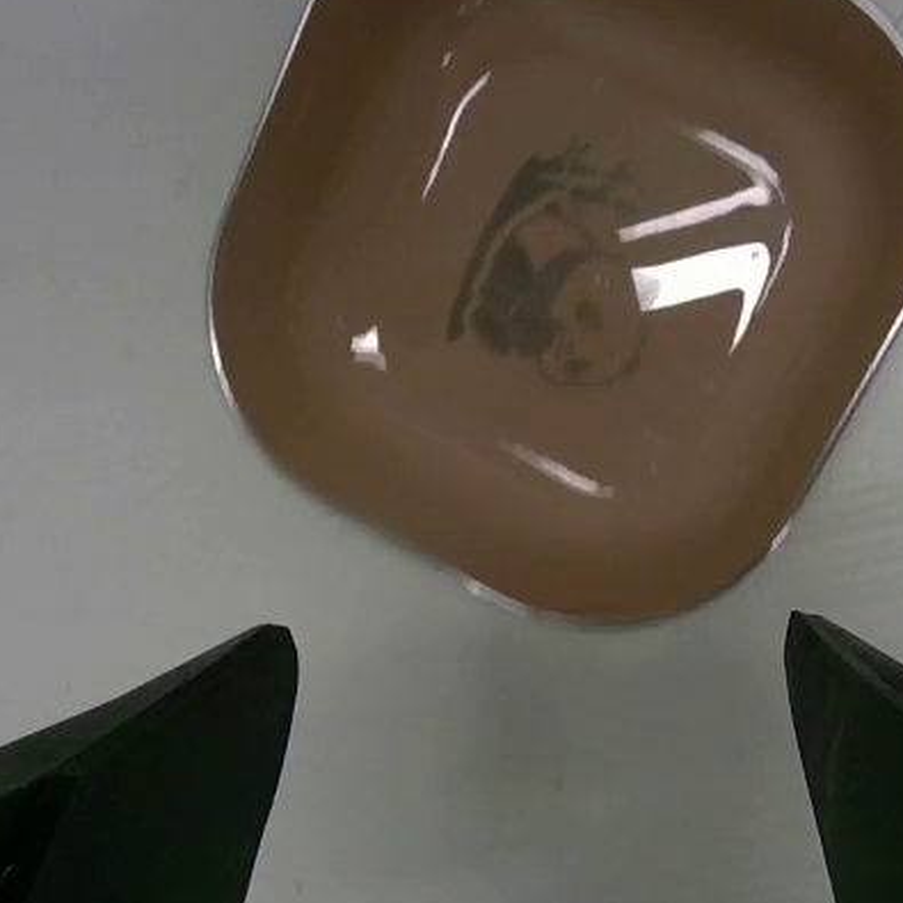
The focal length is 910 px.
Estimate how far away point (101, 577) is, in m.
0.26
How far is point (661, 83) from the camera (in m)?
0.21
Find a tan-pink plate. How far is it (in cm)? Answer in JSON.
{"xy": [579, 236], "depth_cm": 21.9}
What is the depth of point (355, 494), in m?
0.23
